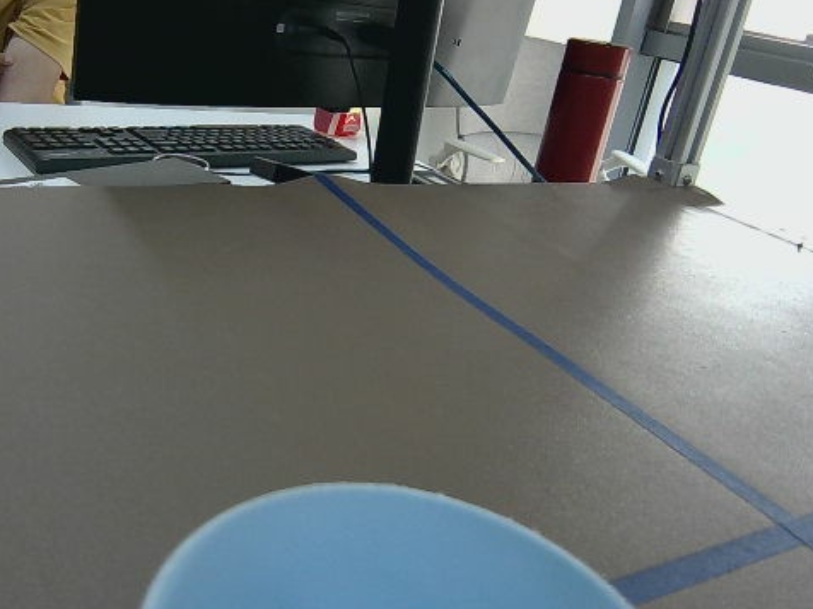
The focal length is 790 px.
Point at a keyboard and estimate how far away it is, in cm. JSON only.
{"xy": [50, 149], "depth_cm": 87.9}
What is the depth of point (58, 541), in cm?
23.8
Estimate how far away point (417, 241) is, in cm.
54.1
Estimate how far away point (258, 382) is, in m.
0.341
